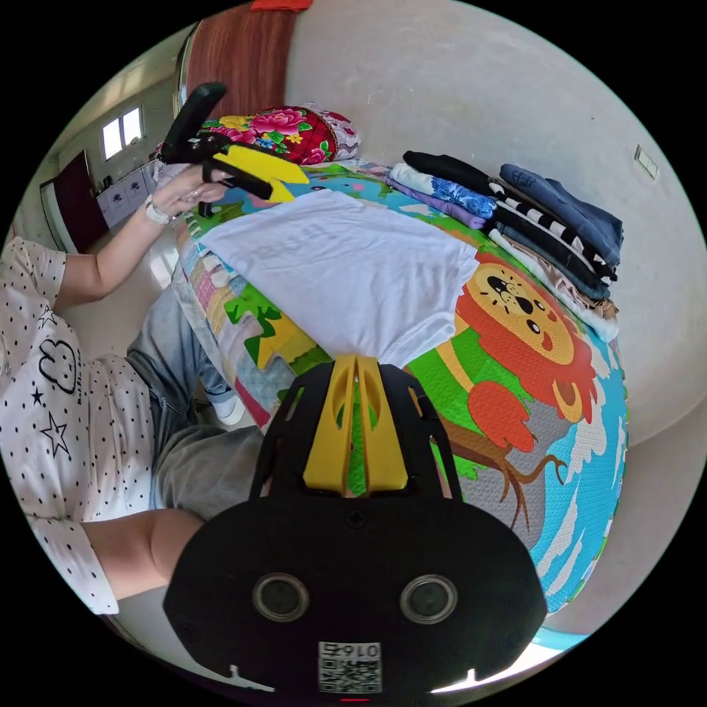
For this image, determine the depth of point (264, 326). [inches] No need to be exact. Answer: About 12 inches.
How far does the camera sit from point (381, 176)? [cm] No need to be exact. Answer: About 92 centimeters.
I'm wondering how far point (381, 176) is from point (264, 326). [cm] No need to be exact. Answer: About 123 centimeters.
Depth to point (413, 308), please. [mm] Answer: About 325 millimeters.
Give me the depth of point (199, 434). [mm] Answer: About 440 millimeters.
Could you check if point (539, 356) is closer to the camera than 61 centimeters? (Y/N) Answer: Y.
